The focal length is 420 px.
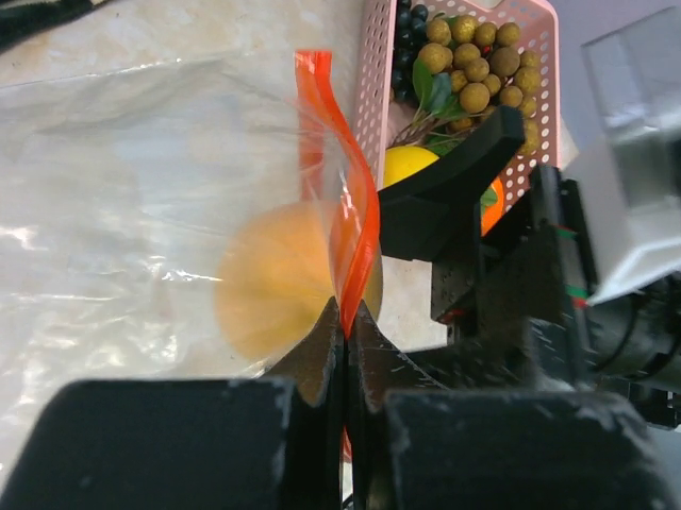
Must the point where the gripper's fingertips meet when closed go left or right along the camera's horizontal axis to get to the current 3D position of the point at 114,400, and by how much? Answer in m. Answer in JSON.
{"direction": "left", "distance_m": 0.020}

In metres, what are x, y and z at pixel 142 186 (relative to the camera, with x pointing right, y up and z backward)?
(-0.162, 0.055, -0.327)

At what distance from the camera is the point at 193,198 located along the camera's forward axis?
342mm

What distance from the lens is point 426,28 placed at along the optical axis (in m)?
0.41

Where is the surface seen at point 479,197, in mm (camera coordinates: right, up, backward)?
(62, 27, -194)

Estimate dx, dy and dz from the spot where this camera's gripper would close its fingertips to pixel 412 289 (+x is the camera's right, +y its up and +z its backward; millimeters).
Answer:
(67, -15, -275)

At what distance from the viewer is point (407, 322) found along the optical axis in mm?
417

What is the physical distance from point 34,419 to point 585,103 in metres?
0.71

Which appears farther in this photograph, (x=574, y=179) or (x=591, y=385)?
(x=574, y=179)

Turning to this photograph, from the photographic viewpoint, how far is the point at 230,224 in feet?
1.14

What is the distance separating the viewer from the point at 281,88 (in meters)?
0.39

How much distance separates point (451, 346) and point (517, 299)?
0.100ft

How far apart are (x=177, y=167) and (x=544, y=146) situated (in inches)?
14.39

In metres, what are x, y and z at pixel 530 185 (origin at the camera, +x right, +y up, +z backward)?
(0.075, 0.029, -0.168)

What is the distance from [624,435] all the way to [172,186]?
1.157 ft

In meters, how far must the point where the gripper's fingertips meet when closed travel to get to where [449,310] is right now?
0.08

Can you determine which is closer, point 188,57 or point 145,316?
point 145,316

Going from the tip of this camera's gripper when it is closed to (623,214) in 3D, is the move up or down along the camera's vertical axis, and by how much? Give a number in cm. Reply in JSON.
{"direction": "up", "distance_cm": 3.2}

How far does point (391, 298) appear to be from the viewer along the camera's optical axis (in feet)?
1.35

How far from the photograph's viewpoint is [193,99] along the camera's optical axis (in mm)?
356

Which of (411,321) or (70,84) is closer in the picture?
(70,84)

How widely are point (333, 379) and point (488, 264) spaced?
5.05 inches

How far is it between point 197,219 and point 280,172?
0.09 m

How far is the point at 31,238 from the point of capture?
0.29 m

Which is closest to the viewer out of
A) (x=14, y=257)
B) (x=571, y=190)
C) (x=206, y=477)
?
(x=206, y=477)

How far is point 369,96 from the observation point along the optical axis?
0.38m

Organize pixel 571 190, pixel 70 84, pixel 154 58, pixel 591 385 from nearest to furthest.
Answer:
1. pixel 591 385
2. pixel 571 190
3. pixel 70 84
4. pixel 154 58
